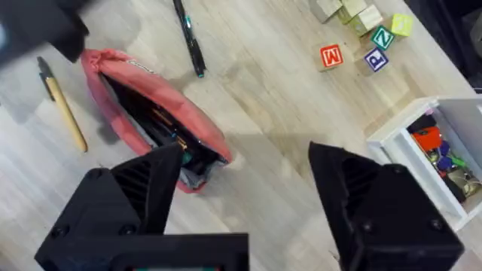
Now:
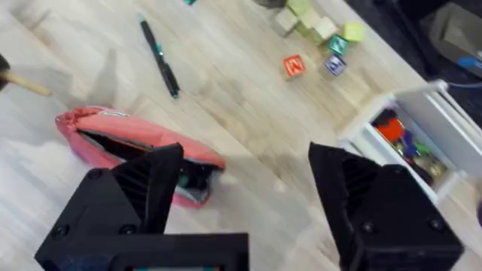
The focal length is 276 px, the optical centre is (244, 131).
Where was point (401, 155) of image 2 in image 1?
[435, 167]
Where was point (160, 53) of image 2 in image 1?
[189, 27]
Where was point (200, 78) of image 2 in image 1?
[228, 59]
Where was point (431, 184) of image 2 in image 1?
[463, 202]
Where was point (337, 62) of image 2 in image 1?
[379, 57]
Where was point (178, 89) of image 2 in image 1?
[205, 68]
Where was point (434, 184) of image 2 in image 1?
[467, 203]
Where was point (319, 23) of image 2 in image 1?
[364, 11]
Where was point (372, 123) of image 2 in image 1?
[408, 128]
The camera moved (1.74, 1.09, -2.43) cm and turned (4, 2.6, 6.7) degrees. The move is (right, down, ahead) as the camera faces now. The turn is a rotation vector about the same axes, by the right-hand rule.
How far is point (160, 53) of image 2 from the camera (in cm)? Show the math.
Match in image 1: (189, 27)
Lens distortion: small
With the camera's turn undone = (189, 27) rotated by (-4, -2.6, -6.7) degrees = (167, 55)
Disparity in x = 167 - 160 = 7 px, too small to triangulate
Depth ≈ 43.6 cm
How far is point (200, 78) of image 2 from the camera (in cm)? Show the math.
Match in image 1: (228, 59)
Lens distortion: small
With the camera's turn undone = (228, 59) rotated by (-4, -2.6, -6.7) degrees = (209, 82)
Disparity in x = 209 - 200 = 9 px, too small to triangulate
Depth ≈ 44.8 cm
